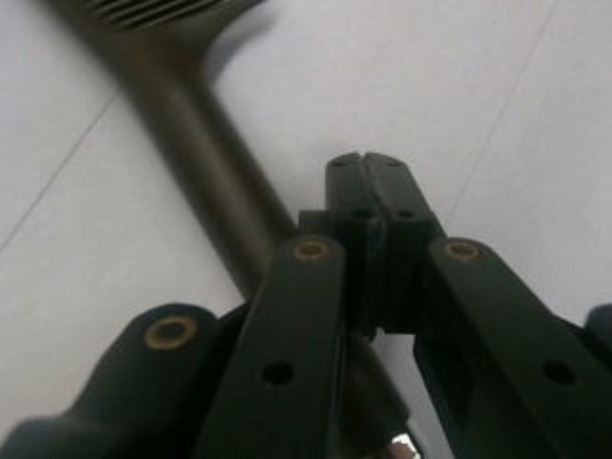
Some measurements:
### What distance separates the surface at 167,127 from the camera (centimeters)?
10.2 centimeters

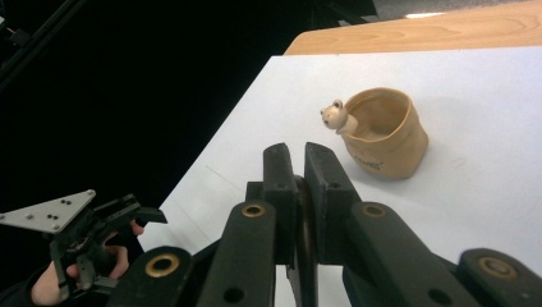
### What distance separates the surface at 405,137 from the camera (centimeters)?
26.1 centimeters

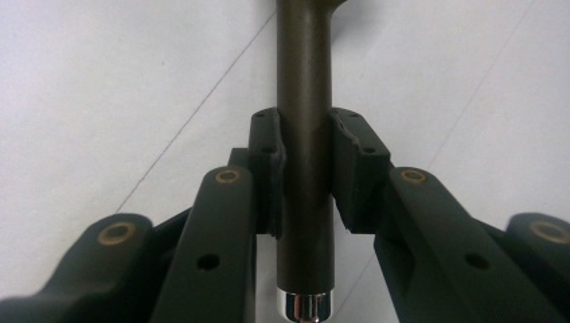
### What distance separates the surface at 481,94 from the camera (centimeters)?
13.4 centimeters

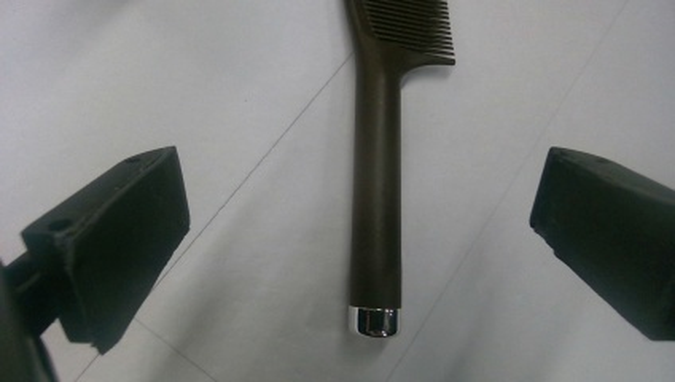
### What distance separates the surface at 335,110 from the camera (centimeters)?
15.1 centimeters

